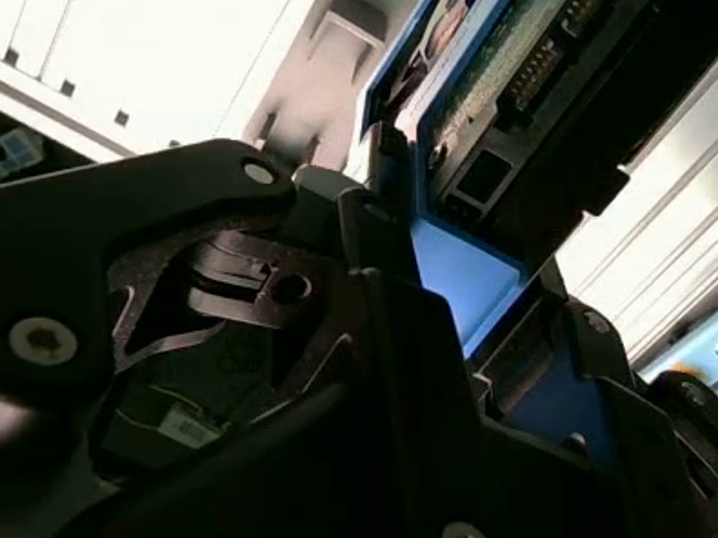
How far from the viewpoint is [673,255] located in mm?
540

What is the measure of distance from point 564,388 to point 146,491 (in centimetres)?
7.0

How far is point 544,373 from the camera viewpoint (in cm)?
12.2

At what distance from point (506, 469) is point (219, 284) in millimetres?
50

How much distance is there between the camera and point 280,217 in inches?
4.31

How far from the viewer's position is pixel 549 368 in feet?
0.400

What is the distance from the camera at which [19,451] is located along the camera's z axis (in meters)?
0.069

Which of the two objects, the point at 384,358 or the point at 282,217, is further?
the point at 282,217

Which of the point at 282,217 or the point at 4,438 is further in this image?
the point at 282,217

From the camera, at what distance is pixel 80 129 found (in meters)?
0.513

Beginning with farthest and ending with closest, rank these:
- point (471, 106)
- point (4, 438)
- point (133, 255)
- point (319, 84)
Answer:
point (319, 84) → point (471, 106) → point (133, 255) → point (4, 438)

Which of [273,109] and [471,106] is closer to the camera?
[471,106]

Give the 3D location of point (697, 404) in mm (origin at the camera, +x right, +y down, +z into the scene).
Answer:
(57, 23, 118)

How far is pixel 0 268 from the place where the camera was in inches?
2.95

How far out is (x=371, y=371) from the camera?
85mm

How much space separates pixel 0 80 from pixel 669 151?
46.5 cm

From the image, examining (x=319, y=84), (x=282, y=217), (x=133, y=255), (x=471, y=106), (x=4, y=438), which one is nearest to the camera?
(x=4, y=438)

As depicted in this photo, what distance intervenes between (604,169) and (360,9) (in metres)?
0.340

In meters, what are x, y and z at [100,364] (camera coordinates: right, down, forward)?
(-0.025, 0.009, 0.071)

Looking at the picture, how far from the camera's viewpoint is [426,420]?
3.11 inches

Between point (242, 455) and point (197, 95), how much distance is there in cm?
45.2

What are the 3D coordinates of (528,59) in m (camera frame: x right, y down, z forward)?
(0.030, -0.037, 0.124)

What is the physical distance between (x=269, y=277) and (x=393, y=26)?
374 mm
